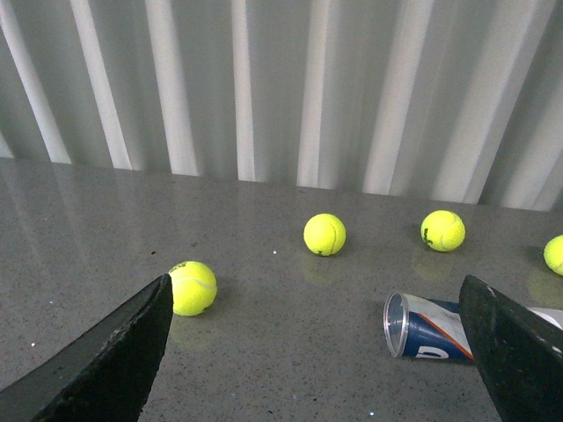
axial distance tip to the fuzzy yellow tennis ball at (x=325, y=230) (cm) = 38
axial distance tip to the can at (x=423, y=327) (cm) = 19
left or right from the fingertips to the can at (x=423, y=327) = right
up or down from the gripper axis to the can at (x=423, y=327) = down
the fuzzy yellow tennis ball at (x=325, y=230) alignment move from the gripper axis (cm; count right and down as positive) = 6, 22
